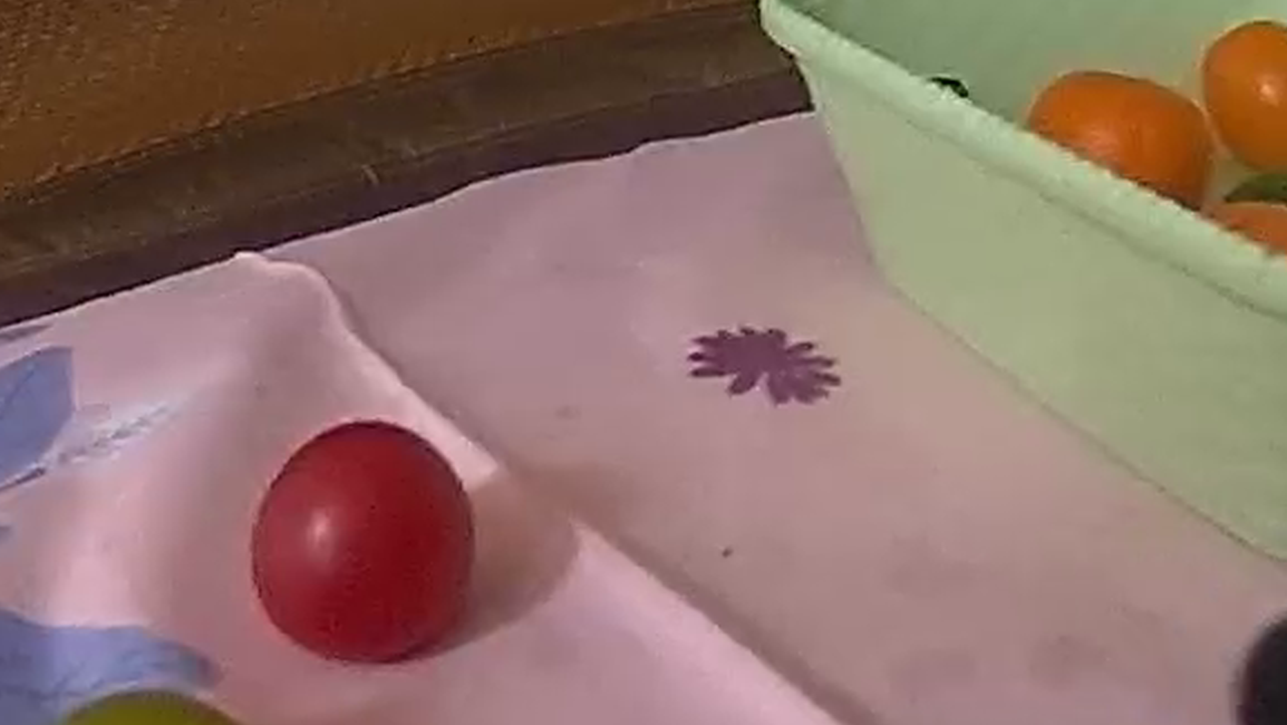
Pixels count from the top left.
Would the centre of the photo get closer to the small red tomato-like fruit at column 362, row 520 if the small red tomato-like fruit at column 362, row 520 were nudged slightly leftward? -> no
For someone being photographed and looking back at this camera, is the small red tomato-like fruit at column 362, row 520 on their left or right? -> right
